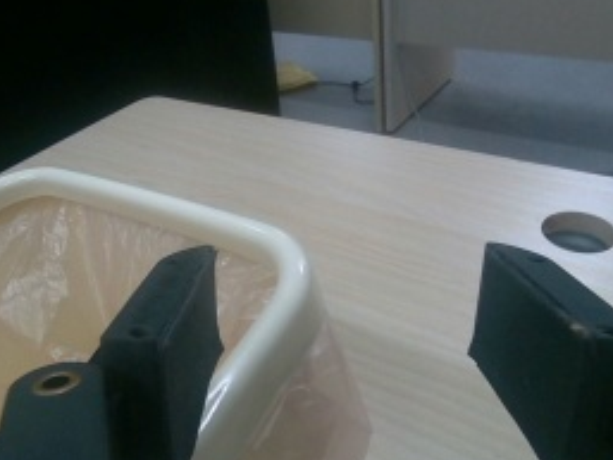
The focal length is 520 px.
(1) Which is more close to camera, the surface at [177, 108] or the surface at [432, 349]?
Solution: the surface at [432, 349]
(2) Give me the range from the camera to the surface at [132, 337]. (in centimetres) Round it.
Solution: 7 cm
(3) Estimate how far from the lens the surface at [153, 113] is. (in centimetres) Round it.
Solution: 63 cm
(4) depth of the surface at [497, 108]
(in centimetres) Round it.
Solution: 197 cm
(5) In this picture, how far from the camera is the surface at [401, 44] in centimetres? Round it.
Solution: 169 cm
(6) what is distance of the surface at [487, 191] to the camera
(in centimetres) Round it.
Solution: 43 cm
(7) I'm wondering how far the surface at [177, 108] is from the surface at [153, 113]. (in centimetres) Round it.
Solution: 3 cm
